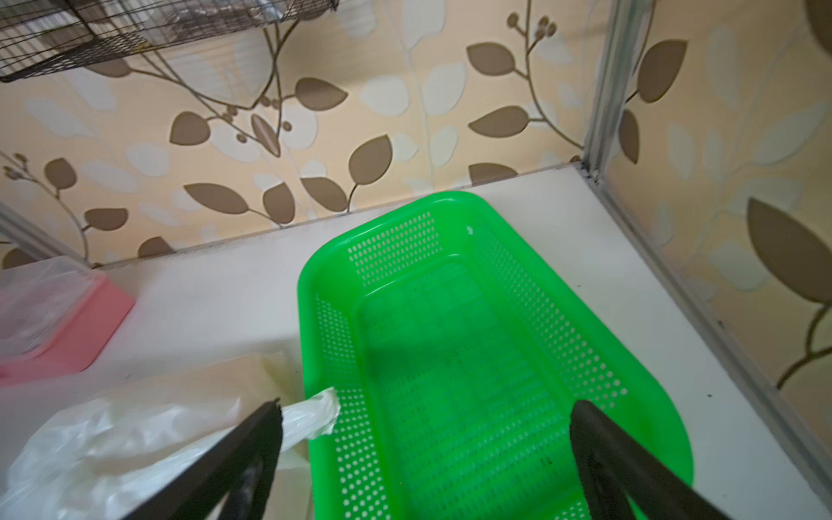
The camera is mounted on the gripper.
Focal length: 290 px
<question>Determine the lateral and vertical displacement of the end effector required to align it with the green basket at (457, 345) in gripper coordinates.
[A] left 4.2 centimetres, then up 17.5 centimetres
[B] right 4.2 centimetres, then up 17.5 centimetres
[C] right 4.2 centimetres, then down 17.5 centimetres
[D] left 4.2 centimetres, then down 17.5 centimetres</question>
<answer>C</answer>
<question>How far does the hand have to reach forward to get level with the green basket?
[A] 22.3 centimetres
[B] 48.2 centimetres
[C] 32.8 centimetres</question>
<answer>A</answer>
